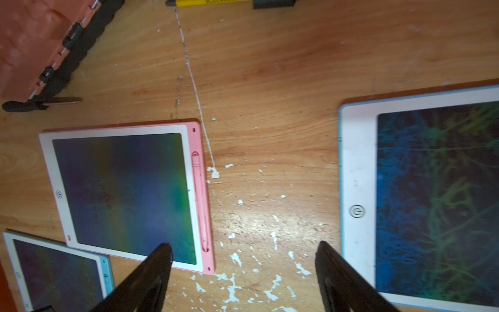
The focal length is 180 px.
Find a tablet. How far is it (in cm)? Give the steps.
Pixel: (127, 174)
Endpoints: (121, 127), (131, 258)
Apparent size = √((131 − 121)² + (258 − 127)²) = 131 px
Real size ≈ 19.2 cm
Distance = focal length × real size ÷ apparent size = 180 × 19.2 ÷ 131 = 26.4 cm
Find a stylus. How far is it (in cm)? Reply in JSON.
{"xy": [196, 163], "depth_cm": 21.3}
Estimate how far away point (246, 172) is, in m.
0.199
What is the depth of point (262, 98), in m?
0.181
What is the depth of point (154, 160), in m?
0.230
